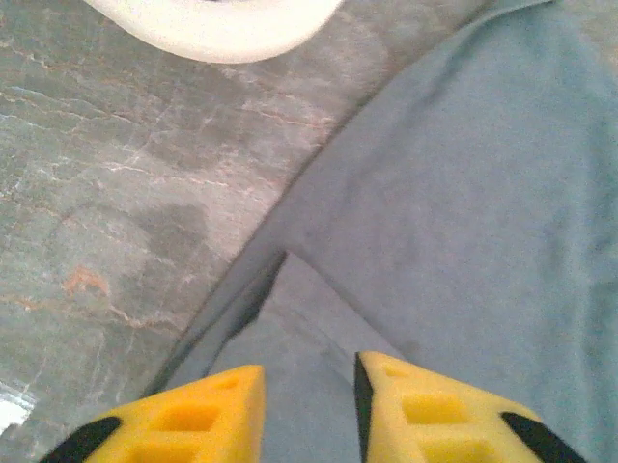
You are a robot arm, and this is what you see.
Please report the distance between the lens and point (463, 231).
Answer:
0.241 metres
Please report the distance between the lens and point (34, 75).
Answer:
0.166 metres
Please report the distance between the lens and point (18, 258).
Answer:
0.166 metres
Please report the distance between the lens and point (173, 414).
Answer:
0.067 metres
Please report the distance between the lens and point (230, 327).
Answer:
0.196 metres
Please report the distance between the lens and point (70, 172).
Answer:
0.172 metres
